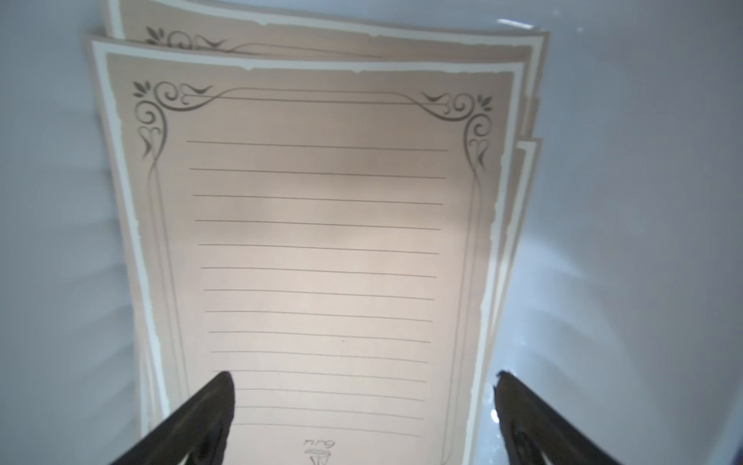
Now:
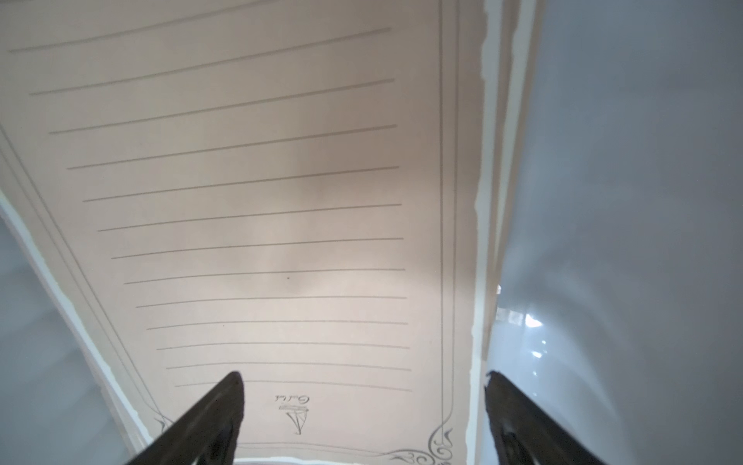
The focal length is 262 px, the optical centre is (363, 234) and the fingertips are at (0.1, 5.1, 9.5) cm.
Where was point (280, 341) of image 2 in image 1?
[323, 390]
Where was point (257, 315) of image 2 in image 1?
[310, 367]
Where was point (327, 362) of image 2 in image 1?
[357, 409]
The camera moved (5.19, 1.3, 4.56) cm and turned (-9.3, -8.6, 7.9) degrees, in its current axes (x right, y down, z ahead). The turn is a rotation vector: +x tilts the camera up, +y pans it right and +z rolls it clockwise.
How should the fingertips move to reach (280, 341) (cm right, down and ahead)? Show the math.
Match in image 1: (323, 390)
Lens distortion: small
Without the rotation = (323, 390) rotated by (9.3, 8.6, -7.9) degrees = (381, 337)
Disparity in x = 381 - 280 = 101 px
Pixels from centre = 381 - 363 = 18 px
Depth = (focal length × move right - pixels from centre × move ahead) / disparity = (262 × 5.19 - 18 × 4.56) / 101 = (1359.78 - 82.08) / 101 = 1277.7 / 101 = 12.7 cm
Right of the camera ≈ -4.0 cm
Down from the camera ≈ 4.8 cm
Offset = (right, down, depth) - fingertips = (-4.0, 4.8, 12.7) - (0.1, 5.1, 9.5) = (-4.1, -0.3, 3.2) cm
If I closed now, would that point be between the fingertips? no
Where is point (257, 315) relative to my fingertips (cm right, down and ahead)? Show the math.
Match in image 1: (310, 367)
Lens distortion: small
Without the rotation = (310, 367) rotated by (9.3, 8.6, -7.9) degrees = (367, 319)
Disparity in x = 367 - 257 = 110 px
Pixels from centre = 367 - 363 = 4 px
Depth = (focal length × move right - pixels from centre × move ahead) / disparity = (262 × 5.19 - 4 × 4.56) / 110 = (1359.78 - 18.24) / 110 = 1341.54 / 110 = 12.2 cm
Right of the camera ≈ -4.9 cm
Down from the camera ≈ 3.5 cm
Offset = (right, down, depth) - fingertips = (-4.9, 3.5, 12.2) - (0.1, 5.1, 9.5) = (-5.0, -1.6, 2.7) cm
If I closed now, would that point be between the fingertips? no
